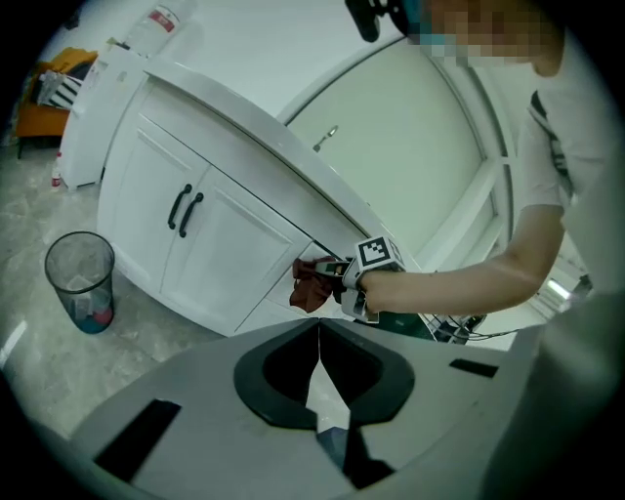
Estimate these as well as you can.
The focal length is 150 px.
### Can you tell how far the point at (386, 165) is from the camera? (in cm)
90.6

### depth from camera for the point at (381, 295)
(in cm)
23.4

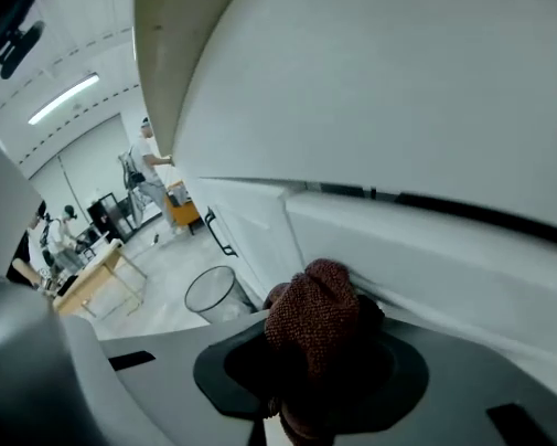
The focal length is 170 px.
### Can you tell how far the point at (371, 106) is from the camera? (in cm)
3.0

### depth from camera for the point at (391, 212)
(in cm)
4.4

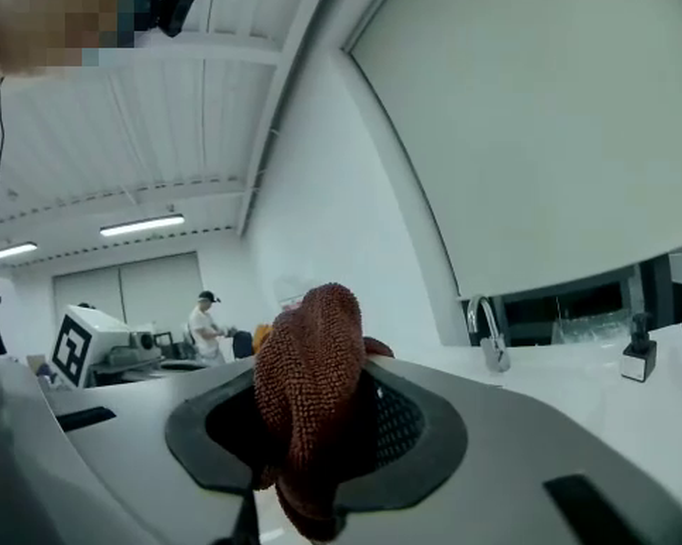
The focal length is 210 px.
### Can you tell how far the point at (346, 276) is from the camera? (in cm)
129.7

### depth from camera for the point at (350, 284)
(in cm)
127.7

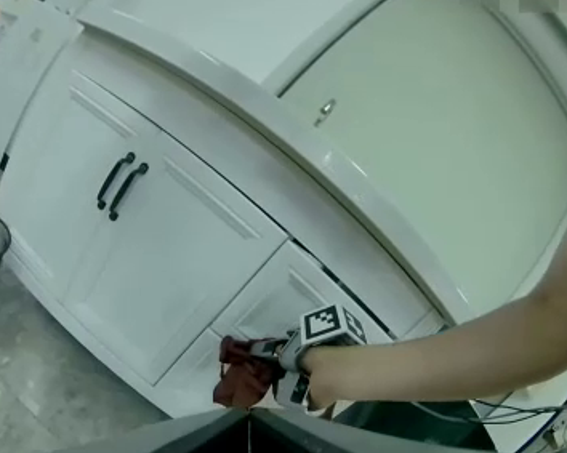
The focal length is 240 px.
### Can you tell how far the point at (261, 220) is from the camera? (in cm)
40.3

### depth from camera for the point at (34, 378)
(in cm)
31.7

